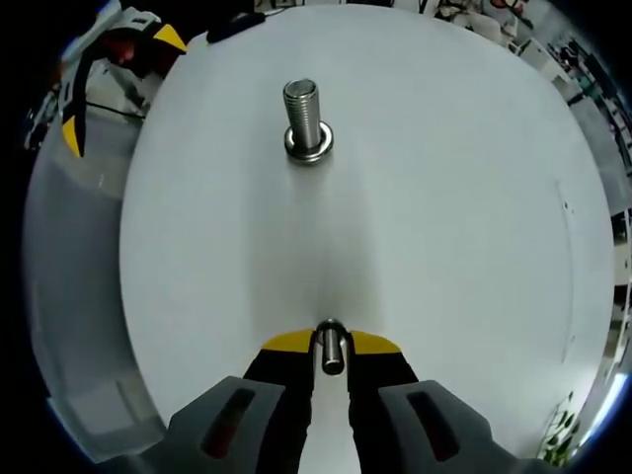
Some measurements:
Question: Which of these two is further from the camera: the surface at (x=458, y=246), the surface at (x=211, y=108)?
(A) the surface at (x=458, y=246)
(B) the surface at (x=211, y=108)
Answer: (B)

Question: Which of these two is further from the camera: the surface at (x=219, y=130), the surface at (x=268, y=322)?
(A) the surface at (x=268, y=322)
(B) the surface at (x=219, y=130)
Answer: (B)

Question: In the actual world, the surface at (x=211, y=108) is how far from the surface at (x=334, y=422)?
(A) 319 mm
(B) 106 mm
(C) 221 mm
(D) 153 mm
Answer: (A)

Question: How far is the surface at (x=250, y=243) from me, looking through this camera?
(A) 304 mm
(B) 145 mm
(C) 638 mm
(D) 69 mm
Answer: (B)

